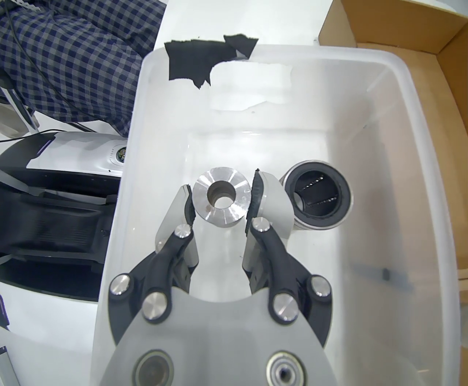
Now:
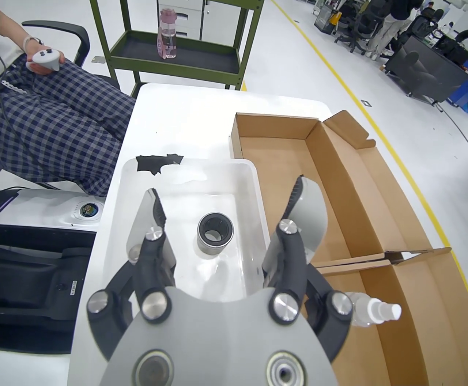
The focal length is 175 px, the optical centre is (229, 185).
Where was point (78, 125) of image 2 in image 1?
[100, 43]
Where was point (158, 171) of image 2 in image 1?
[206, 80]
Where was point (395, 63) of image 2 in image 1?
out of view
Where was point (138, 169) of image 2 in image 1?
[170, 75]
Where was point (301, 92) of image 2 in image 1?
hidden
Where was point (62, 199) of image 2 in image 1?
[98, 142]
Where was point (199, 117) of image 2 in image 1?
[263, 13]
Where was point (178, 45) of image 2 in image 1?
out of view
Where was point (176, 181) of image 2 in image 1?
[234, 104]
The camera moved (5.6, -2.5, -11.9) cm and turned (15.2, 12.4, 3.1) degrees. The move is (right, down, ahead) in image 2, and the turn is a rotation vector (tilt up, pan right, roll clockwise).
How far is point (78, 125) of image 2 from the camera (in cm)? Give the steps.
Match in image 1: (100, 43)
Lens distortion: too large to triangulate
Depth ≈ 44.1 cm
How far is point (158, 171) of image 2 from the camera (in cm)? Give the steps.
Match in image 1: (206, 80)
Lens distortion: small
Corrected for the turn = (206, 80) rotated by (-15.2, -12.4, -3.1) degrees = (166, 134)
Parallax in y = 134 − 171 = -37 px
Pixels from centre = 134 − 185 = -51 px
Depth = (focal length × move down − pixels from centre × move ahead) / parallax = (175 × (-2.5) − (-51) × (-11.9)) / (-37) = (-437.5 − 606.9) / (-37) = -1044.4 / (-37) = 28.2 cm
